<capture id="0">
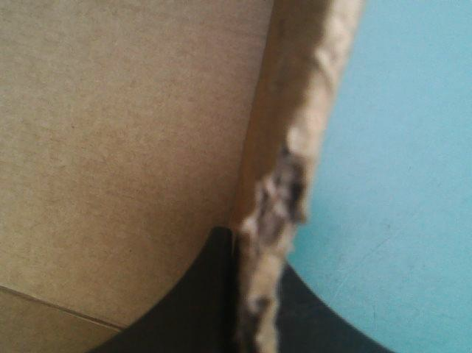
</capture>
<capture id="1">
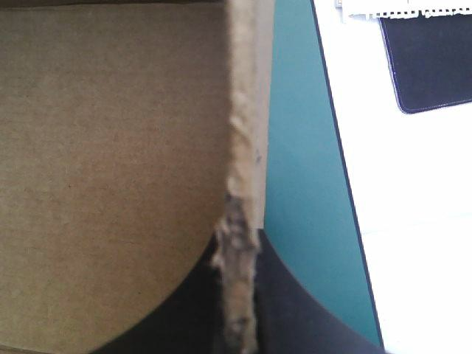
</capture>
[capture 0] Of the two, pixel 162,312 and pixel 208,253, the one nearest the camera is pixel 162,312.
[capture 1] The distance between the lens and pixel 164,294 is 6.7 inches.
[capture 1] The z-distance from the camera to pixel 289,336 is 2.5 inches.
